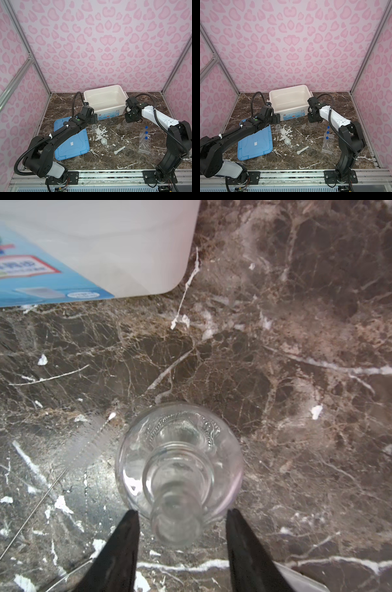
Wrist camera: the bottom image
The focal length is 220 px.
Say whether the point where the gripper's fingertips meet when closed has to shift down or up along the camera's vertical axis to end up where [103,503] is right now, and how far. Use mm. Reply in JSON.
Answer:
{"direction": "down", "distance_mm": 36}

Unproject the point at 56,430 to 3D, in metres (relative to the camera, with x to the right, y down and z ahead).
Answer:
(-0.114, 0.027, 0.171)

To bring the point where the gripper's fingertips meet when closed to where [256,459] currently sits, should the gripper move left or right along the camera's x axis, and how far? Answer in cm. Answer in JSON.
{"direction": "right", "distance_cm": 5.7}

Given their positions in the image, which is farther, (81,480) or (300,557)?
(300,557)

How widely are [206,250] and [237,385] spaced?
0.310ft

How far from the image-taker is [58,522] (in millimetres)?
184

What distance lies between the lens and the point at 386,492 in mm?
196

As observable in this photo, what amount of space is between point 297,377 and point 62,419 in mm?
189

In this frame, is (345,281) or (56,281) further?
(345,281)

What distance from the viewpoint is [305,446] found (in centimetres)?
18.5

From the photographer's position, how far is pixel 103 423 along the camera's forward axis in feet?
0.56

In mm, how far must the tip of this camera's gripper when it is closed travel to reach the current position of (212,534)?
120

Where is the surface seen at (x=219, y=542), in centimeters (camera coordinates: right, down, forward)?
(2.0, 12.1, 19.5)

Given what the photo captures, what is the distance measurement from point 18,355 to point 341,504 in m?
0.29

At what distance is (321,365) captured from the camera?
0.17m

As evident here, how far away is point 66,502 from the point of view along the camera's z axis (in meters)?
0.18

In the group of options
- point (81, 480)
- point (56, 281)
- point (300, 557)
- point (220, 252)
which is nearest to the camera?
point (56, 281)

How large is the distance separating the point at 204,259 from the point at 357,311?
11.8 centimetres

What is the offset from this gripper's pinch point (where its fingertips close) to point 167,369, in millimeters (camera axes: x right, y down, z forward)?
(-15, -70, 75)

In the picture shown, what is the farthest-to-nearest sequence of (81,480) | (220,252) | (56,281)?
1. (81,480)
2. (220,252)
3. (56,281)

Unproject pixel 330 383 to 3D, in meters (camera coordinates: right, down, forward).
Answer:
(0.103, -0.009, 0.178)

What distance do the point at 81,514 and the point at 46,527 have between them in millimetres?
35

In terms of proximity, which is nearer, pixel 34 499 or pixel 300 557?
pixel 34 499

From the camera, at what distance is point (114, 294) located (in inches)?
5.52

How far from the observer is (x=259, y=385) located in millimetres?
175

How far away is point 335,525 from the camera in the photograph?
198 mm
